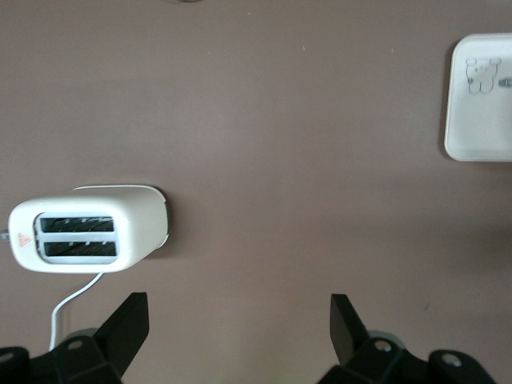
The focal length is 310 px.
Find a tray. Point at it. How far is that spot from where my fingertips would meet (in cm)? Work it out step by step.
Where the fingertips would meet: pixel (239, 312), depth ~ 16.4 cm
Tray: pixel (478, 115), depth ~ 56.9 cm
Forward = object depth - fingertip depth = 56.9 - 16.4 = 40.5 cm
Right of the fingertips ~ 41.8 cm
Down from the fingertips ~ -21.0 cm
Straight-line distance = sqrt(forward**2 + right**2 + down**2) = sqrt(40.5**2 + 41.8**2 + (-21.0)**2) = 61.9 cm
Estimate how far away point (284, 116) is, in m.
0.604
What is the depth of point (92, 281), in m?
0.685
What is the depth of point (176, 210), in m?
0.650
